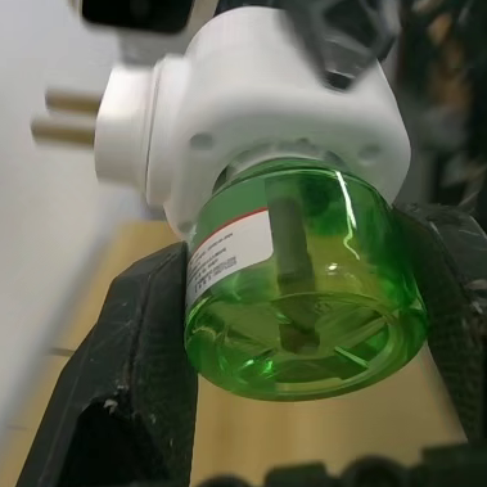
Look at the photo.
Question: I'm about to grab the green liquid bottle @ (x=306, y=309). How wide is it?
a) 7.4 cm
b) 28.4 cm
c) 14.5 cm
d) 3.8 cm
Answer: d

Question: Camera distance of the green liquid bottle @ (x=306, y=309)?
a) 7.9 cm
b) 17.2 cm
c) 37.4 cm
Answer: a

